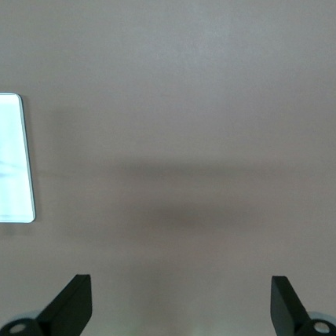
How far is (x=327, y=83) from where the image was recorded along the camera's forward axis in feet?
1.593

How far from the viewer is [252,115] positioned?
514 millimetres

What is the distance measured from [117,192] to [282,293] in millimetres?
476

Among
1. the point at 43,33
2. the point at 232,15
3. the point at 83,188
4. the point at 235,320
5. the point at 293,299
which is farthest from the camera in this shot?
the point at 235,320

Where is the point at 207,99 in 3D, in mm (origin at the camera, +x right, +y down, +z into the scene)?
(69, -118, 517)

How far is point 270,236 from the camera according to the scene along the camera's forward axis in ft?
1.865

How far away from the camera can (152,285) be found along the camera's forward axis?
2.047 feet

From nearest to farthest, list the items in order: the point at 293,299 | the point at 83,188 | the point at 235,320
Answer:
the point at 293,299
the point at 83,188
the point at 235,320

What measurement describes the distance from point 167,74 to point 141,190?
0.696 feet

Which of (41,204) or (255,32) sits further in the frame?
(41,204)

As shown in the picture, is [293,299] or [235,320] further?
[235,320]

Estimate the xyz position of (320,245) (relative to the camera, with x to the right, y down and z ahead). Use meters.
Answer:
(0.297, 0.151, 0.562)

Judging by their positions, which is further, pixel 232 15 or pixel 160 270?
pixel 160 270

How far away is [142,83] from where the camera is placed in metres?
0.523

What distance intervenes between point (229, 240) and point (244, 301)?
142 millimetres

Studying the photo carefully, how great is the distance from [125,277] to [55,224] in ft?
0.563

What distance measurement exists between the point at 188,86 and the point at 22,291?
20.96 inches

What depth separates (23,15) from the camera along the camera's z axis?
0.517m

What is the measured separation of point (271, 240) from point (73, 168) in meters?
0.398

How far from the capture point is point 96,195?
1.923 ft

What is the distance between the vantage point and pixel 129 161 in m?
0.561

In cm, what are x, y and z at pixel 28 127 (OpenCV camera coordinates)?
(-24.5, -7.2, 56.6)

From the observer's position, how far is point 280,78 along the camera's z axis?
1.618ft
